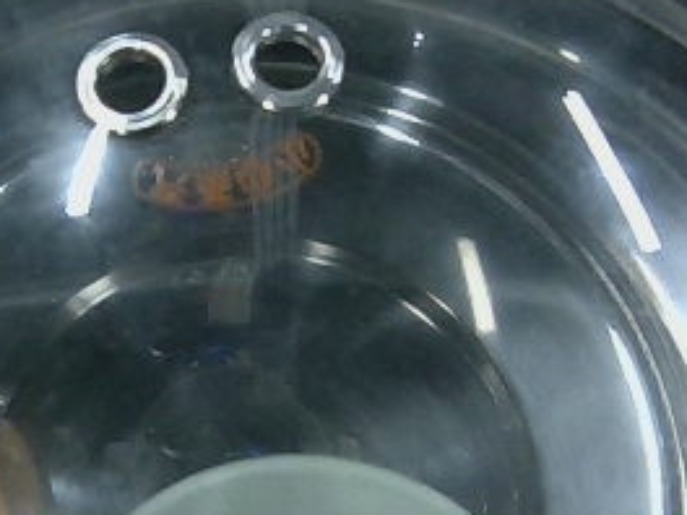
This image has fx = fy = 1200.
### Give the depth of the spot at pixel 352,172 relative to the camera. Report lengths in inches.
The camera is separated from the spot at pixel 352,172 by 10.0 in.

### does the camera sit more than 5 in from the spot at pixel 402,336
True or false?
True.

### Guess how far the spot at pixel 274,79 is from the lens. Report lengths in inches.
The camera's distance to the spot at pixel 274,79 comes out to 9.1 in.

